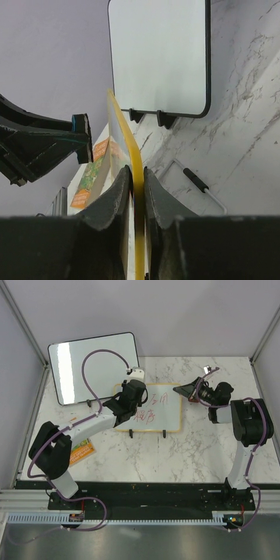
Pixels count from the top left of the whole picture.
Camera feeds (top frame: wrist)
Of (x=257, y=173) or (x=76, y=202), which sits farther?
(x=76, y=202)

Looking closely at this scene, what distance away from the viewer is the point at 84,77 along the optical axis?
0.799 m

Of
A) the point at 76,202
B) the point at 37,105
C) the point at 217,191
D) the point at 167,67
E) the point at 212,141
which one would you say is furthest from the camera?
the point at 37,105

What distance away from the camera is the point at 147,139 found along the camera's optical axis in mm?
494

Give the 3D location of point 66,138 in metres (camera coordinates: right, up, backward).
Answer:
(-0.091, 0.002, -0.283)

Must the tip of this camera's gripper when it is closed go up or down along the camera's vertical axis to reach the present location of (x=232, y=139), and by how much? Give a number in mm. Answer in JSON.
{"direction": "up", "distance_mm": 22}

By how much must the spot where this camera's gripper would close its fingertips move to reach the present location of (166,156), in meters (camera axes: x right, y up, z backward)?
(0.049, -0.007, -0.252)

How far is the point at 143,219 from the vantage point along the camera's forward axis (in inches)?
4.51

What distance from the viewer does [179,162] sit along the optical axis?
1.179 feet

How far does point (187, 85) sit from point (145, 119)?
0.691 ft

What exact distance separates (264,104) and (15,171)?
0.311 m

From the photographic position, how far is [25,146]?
0.265m

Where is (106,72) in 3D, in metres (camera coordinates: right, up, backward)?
(-0.120, 0.241, -0.815)

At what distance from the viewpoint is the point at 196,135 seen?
14.14 inches

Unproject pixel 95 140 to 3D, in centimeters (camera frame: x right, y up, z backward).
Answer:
(-17.2, -0.3, -88.3)

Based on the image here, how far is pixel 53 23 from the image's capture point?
2.360 feet

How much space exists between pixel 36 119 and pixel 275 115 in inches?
11.56

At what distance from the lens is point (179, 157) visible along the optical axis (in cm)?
36.8

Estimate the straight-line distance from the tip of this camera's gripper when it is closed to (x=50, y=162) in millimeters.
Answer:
176

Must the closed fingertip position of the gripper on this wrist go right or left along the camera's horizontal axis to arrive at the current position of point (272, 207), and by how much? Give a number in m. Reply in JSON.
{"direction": "right", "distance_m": 0.126}

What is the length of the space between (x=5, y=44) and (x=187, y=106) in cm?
64.9

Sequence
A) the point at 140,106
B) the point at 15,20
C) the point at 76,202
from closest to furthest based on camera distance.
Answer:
the point at 140,106 < the point at 76,202 < the point at 15,20

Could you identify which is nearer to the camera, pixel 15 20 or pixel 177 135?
pixel 177 135

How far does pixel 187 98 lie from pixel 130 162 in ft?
0.782

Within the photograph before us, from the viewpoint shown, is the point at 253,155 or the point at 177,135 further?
the point at 177,135

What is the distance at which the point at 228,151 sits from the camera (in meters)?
0.290

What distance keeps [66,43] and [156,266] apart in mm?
810
